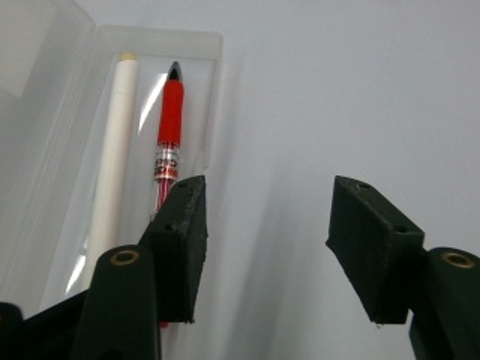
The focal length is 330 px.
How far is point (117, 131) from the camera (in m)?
0.17
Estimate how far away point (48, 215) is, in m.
0.16
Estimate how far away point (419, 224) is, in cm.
16.3
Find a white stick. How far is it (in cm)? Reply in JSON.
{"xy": [110, 183], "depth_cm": 15.5}
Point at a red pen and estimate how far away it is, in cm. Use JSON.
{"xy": [170, 135], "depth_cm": 16.7}
